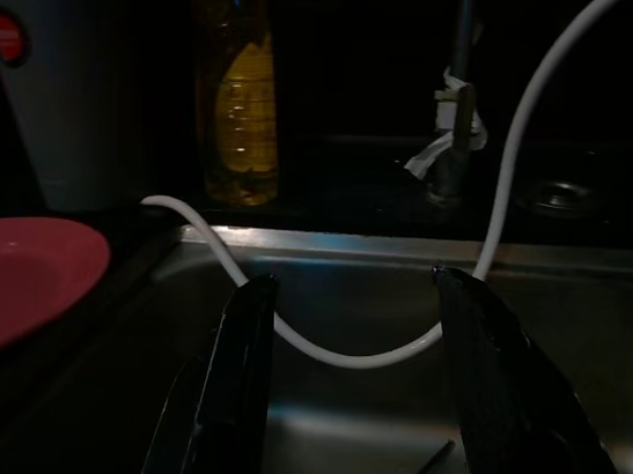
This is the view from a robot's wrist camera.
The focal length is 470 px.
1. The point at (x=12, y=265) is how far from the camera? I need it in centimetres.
35.2 centimetres.
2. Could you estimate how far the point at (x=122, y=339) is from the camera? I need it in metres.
0.359 metres.
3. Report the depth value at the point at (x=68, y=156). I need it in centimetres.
41.3 centimetres.
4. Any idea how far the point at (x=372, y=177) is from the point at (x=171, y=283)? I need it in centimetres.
23.3 centimetres.
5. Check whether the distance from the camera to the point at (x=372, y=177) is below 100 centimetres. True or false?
True.
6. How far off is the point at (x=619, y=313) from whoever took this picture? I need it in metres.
0.390 metres.
